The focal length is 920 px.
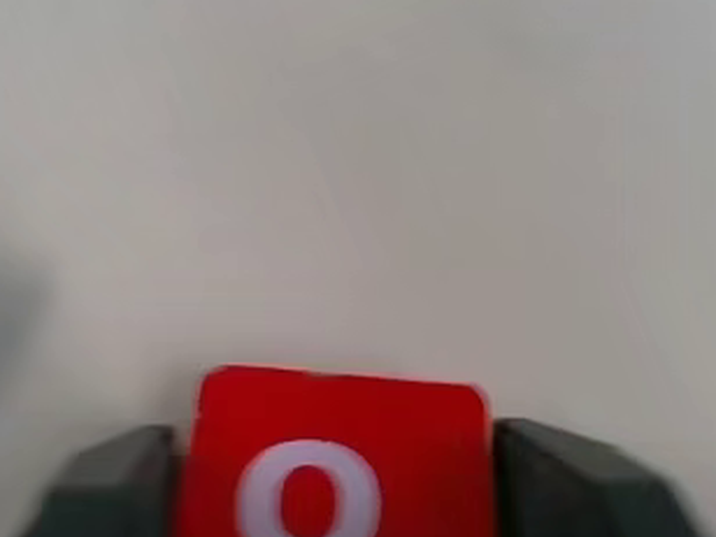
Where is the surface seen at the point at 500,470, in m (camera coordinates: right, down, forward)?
(0.015, 0.021, 0.096)

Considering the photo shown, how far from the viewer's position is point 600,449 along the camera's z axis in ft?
0.302

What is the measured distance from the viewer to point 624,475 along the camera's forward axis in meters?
0.081

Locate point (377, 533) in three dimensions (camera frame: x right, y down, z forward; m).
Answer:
(0.002, 0.025, 0.086)

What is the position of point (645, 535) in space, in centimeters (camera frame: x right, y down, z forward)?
(2.2, 2.1, 7.1)

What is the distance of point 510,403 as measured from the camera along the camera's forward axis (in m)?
0.113

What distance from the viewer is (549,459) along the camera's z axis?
87mm

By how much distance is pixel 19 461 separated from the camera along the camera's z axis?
101mm

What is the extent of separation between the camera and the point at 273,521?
0.086 meters

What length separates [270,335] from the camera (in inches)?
4.54

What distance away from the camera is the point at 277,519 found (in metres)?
0.086

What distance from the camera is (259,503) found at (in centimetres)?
8.7
